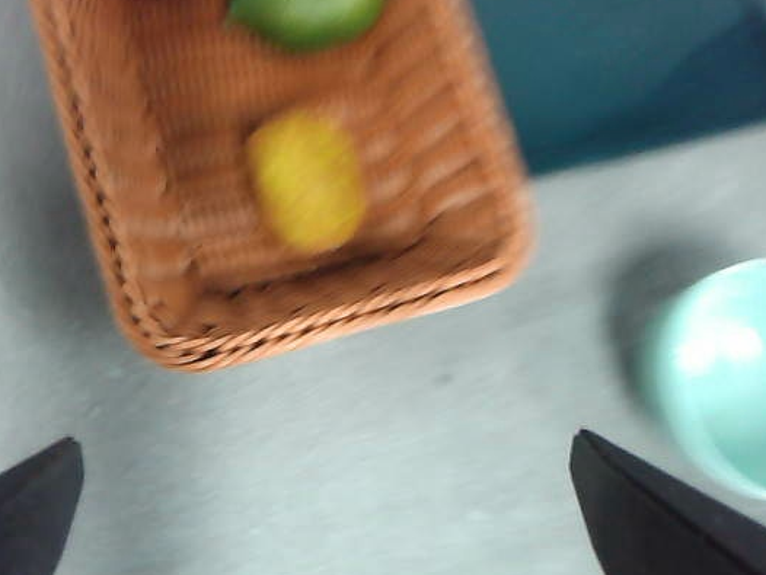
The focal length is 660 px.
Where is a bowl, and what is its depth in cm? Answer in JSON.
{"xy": [727, 377], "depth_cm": 38.9}
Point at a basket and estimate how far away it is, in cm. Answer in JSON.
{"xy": [198, 176], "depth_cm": 34.7}
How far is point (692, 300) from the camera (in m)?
0.38
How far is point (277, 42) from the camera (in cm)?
33.8
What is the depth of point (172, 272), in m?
0.32
